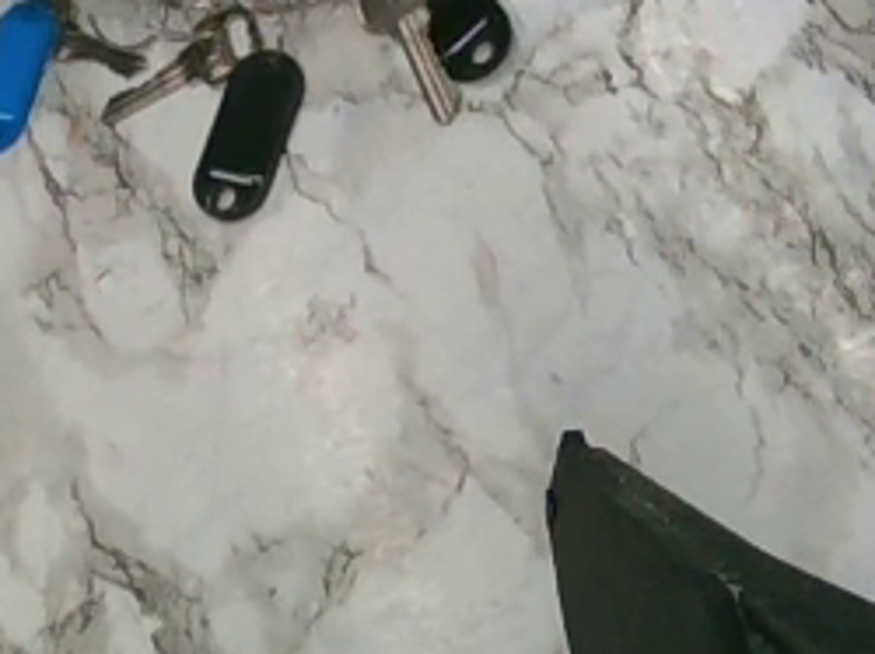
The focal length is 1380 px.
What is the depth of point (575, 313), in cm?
31.5
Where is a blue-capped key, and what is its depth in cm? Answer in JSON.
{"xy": [26, 40], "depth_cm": 41.3}
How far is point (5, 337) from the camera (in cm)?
38.7
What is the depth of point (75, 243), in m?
0.386
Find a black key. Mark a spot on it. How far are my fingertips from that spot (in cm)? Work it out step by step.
Where the fingertips would meet: at (201, 483), depth ≈ 14.9 cm
Black key: at (260, 103), depth ≈ 36.7 cm
Ahead = object depth - fingertip depth = 36.7 - 14.9 = 21.8 cm
Right of the fingertips ≈ 0.7 cm
Down from the fingertips ≈ -7.2 cm
Straight-line distance = √(ahead² + right² + down²) = √(21.8² + 0.7² + (-7.2)²) = 23.0 cm
